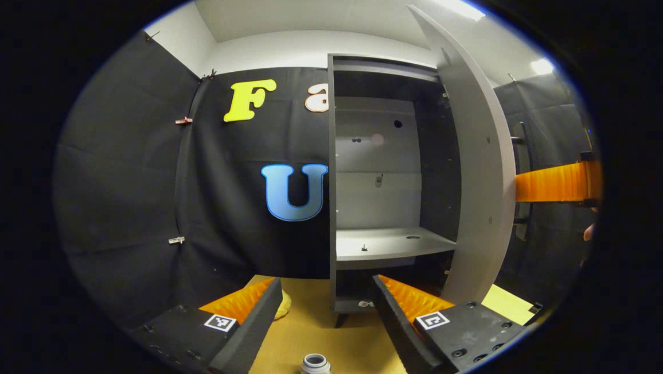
which one closer to camera, the point at (240, 276) or the point at (453, 108)? the point at (453, 108)
Of the point at (284, 60) and the point at (335, 76), is the latter farther from the camera? (yes/no) no
Quick check: how far is the point at (335, 76) from the point at (284, 60)? Use centimeters. 76.2cm
Range to the point at (305, 150)? Use centimeters. 87.2cm
which one closer to camera, the point at (207, 230) or the point at (413, 83)? the point at (413, 83)
